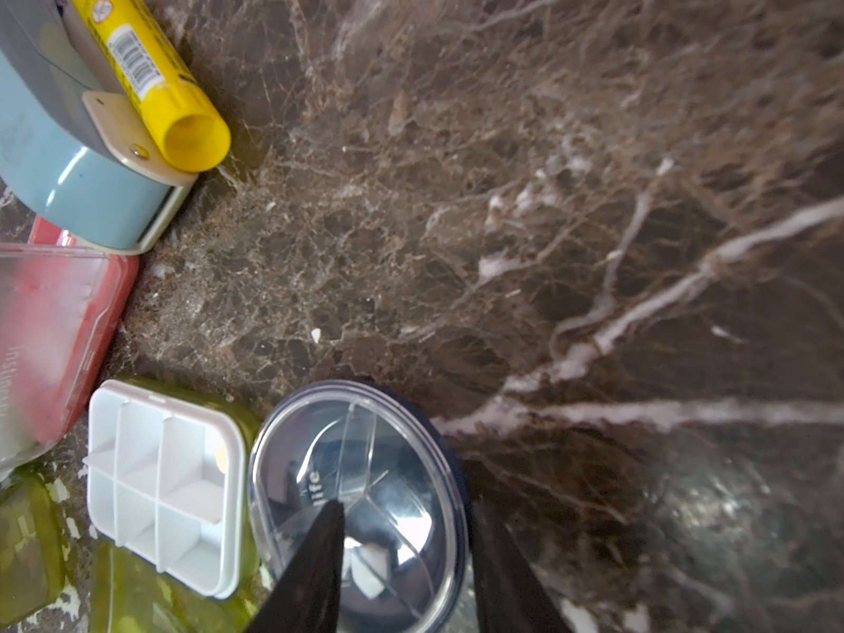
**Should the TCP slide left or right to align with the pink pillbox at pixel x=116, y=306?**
Looks like left.

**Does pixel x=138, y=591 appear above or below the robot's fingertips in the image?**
In the image, pixel x=138, y=591 is below the robot's fingertips.

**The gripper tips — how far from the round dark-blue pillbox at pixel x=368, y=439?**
Around 2.2 centimetres, I'd say.

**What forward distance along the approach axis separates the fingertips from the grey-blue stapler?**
Looks like 6.1 centimetres.

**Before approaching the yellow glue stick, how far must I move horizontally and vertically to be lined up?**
Move 9.1 centimetres to the left and 10.3 centimetres up.

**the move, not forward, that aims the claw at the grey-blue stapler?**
It needs 11.9 centimetres to the left and 8.3 centimetres up.

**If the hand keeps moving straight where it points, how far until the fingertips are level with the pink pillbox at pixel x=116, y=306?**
Approx. 8.5 centimetres.

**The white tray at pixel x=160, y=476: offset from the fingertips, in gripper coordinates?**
Using the gripper's own axes, the move from the fingertips to the white tray at pixel x=160, y=476 is 9.4 centimetres to the left, 2.3 centimetres down and 3.2 centimetres forward.

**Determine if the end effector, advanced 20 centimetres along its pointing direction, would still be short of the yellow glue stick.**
nope

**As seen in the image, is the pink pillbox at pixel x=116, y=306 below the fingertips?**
Nope.

